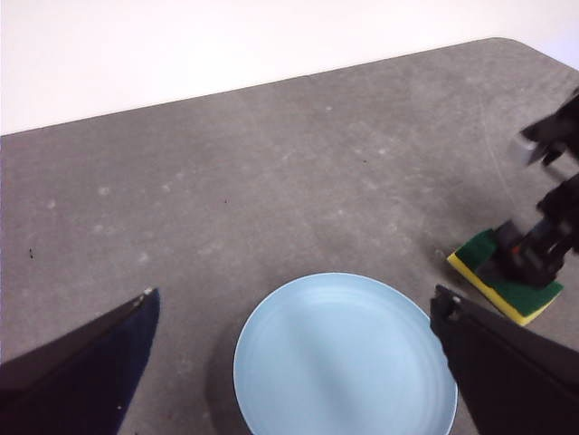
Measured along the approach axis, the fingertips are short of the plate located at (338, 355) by 22 centimeters.
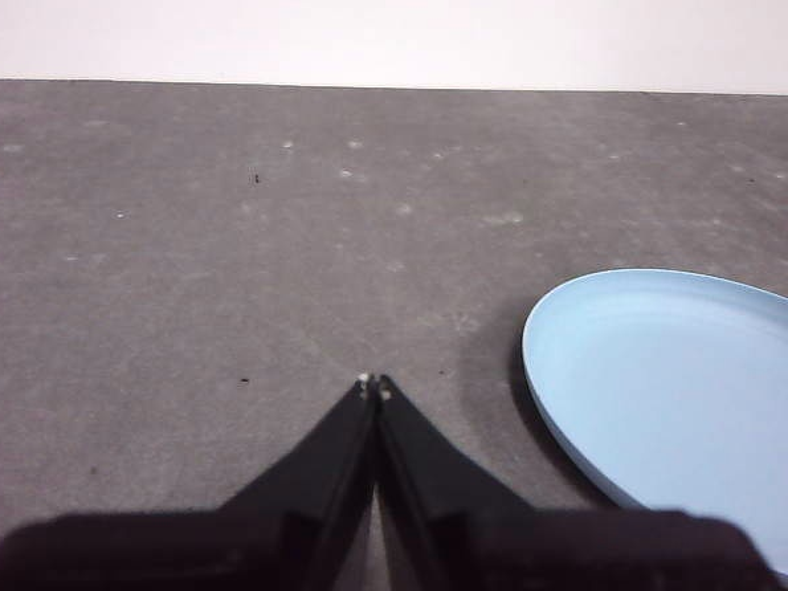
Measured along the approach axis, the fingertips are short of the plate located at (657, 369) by 17 centimeters.
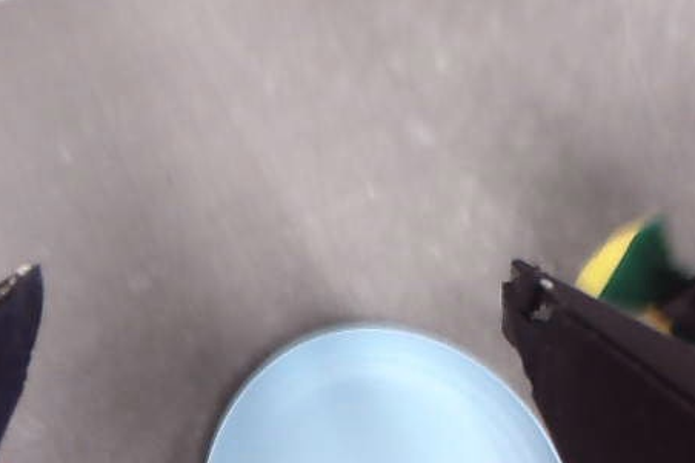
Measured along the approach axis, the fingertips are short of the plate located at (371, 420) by 22 centimeters.
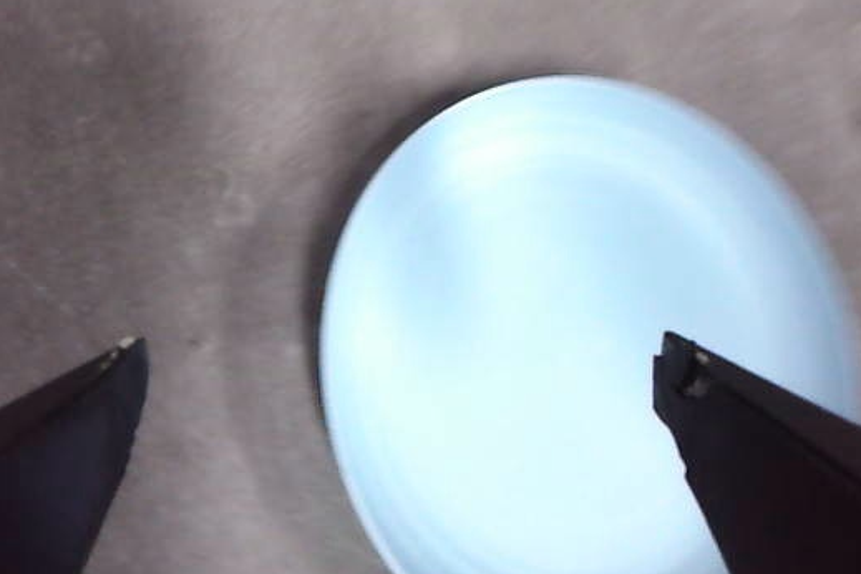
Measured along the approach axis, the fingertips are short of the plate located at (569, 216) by 16 centimeters.
